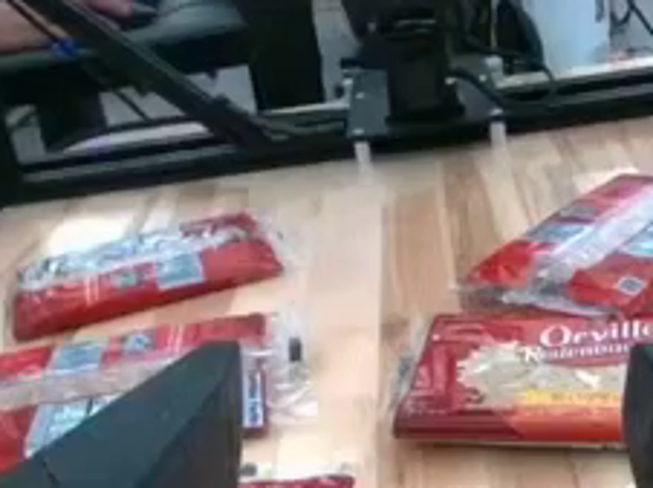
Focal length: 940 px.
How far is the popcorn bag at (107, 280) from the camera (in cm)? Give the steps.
True size ≈ 15.1 cm
Edge pixels: (13, 305), (270, 238)
Size in the image = √((270 - 13)² + (305 - 238)²) = 266 px
Depth = focal length · true size / size in the image = 940 · 15.1 / 266 = 53.4 cm
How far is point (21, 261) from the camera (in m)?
0.604
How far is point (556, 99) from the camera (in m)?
0.707
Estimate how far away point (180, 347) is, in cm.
45.6
